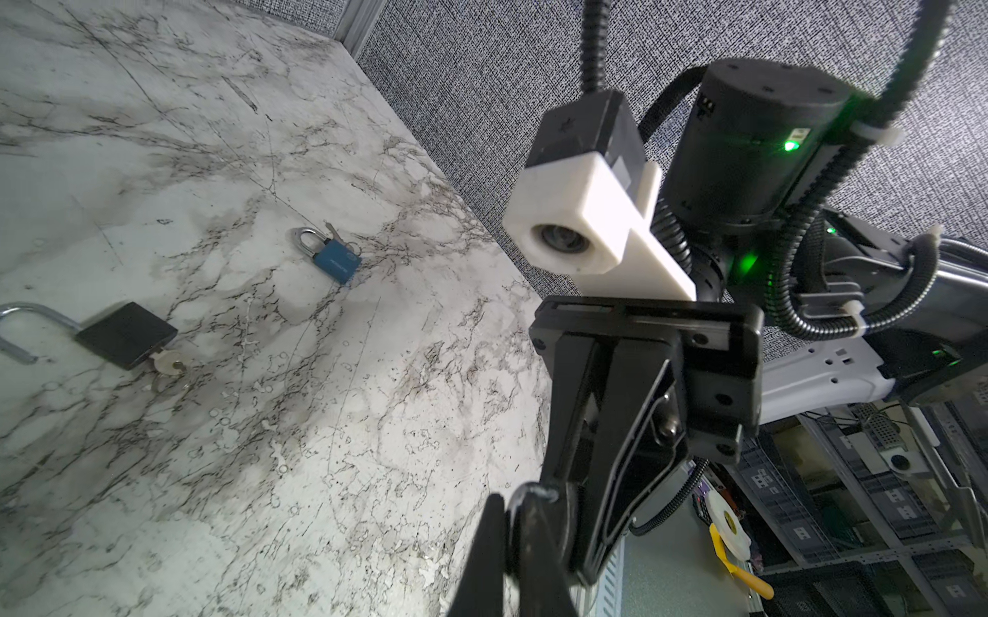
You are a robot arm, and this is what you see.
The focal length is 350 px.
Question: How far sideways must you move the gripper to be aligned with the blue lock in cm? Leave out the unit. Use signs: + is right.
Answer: -16.7

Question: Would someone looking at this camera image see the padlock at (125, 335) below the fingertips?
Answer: no

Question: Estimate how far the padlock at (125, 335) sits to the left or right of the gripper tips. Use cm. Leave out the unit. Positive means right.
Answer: -22.7

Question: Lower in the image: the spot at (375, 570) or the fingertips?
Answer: the spot at (375, 570)

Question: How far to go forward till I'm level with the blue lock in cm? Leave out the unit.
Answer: 27.4

